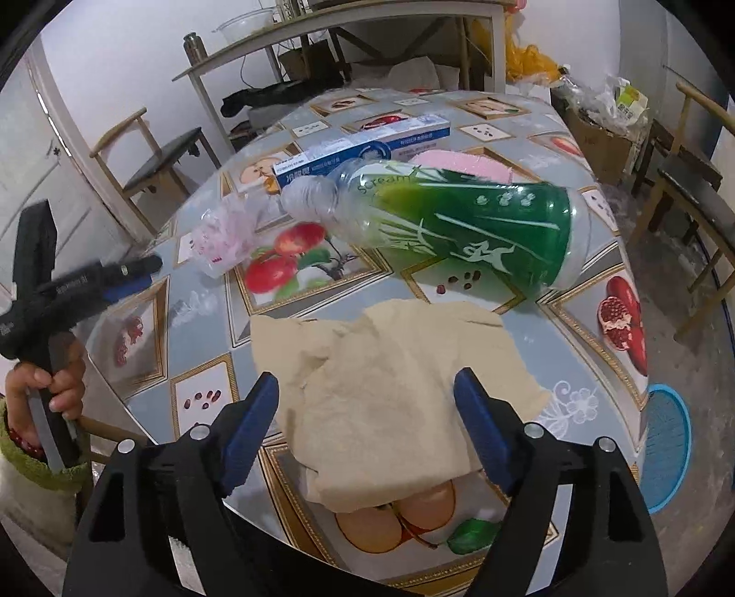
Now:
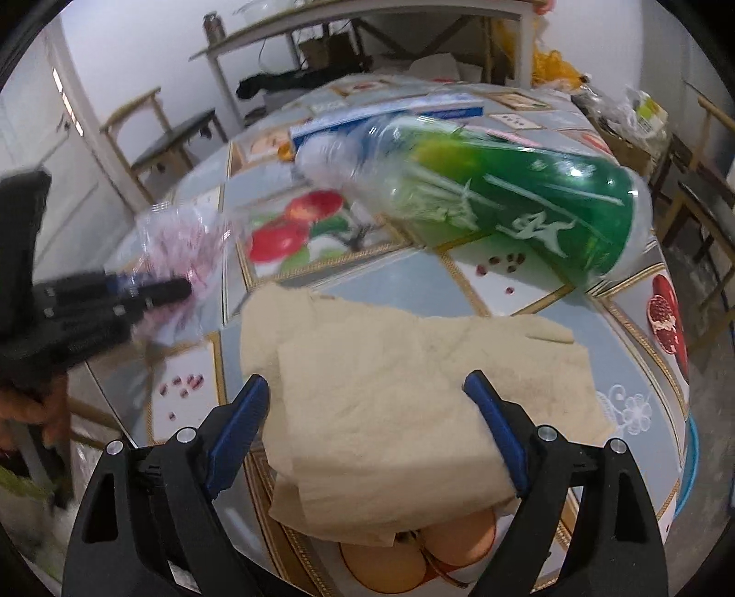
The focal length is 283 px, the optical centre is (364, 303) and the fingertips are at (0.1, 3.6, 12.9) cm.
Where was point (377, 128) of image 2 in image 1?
[346, 175]
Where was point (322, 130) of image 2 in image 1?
[302, 167]
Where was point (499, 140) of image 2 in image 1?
[452, 176]
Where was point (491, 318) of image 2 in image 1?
[448, 330]
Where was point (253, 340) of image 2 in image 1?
[259, 356]
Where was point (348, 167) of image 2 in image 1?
[325, 206]
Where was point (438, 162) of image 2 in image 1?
[396, 205]
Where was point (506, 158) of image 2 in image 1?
[454, 196]
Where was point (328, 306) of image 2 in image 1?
[315, 329]
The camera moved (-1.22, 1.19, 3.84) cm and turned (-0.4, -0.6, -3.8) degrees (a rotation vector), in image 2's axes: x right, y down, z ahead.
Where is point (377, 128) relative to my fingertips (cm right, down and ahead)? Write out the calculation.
In image 1: (346, 175)
Lens distortion: too large to triangulate
Depth by eye ≈ 14.2 cm
Right of the camera ≈ 0.8 cm
Down from the camera ≈ -10.1 cm
Offset = (right, down, depth) - fingertips = (0.8, -10.1, 14.2) - (0.1, 3.6, 12.9) = (0.7, -13.7, 1.3) cm
If I closed now, would that point be between the fingertips? no
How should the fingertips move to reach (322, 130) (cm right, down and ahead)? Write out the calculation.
In image 1: (302, 167)
Lens distortion: too large to triangulate
Depth by eye ≈ 21.3 cm
Right of the camera ≈ -3.7 cm
Down from the camera ≈ -15.1 cm
Offset = (right, down, depth) - fingertips = (-3.7, -15.1, 21.3) - (0.1, 3.6, 12.9) = (-3.8, -18.7, 8.4) cm
If I closed now, would that point be between the fingertips? no
